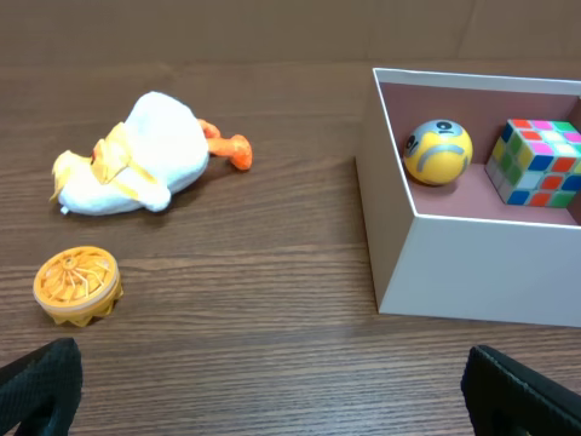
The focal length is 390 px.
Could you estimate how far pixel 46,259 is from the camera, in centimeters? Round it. 29 centimeters.
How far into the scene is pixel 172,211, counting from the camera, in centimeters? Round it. 33 centimeters.
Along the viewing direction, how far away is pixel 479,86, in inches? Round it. 14 inches.
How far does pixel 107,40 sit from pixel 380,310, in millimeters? 505 millimeters.
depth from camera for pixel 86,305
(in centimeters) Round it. 24 centimeters.
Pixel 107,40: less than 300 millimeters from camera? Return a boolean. False
